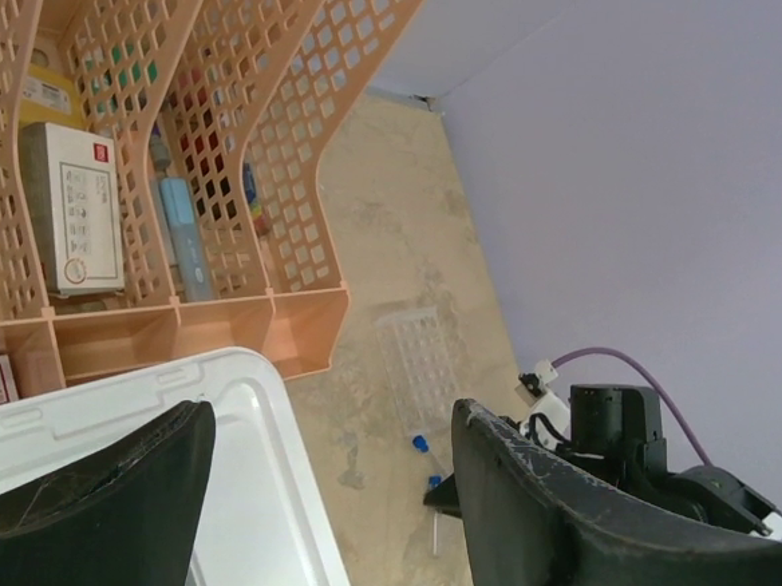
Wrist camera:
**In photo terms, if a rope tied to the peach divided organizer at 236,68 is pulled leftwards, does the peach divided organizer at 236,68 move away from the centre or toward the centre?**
Away from the centre

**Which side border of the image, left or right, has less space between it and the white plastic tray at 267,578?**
Left

